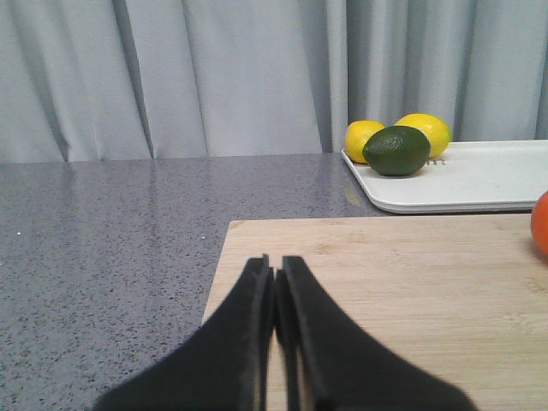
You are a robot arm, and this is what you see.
how far away is the spot at column 461, row 54 from the camera in this shot
In centimeters, please.
Answer: 70 cm
Which has the larger distance to the camera, the spot at column 162, row 347 or the spot at column 27, row 159?
Answer: the spot at column 27, row 159
What depth does the camera see the spot at column 485, row 122 at (centimeters)?
Answer: 72 cm
I'm wondering how far the spot at column 485, row 122 is from the spot at column 461, row 54. In centimeters, please.
Answer: 12 cm
What distance is the spot at column 12, row 112 from the camera at (centimeters)?
Answer: 67 cm
In three-dimensional space, how far apart are the spot at column 193, row 36 and the spot at column 162, row 347 (centimeters)?
Answer: 52 cm
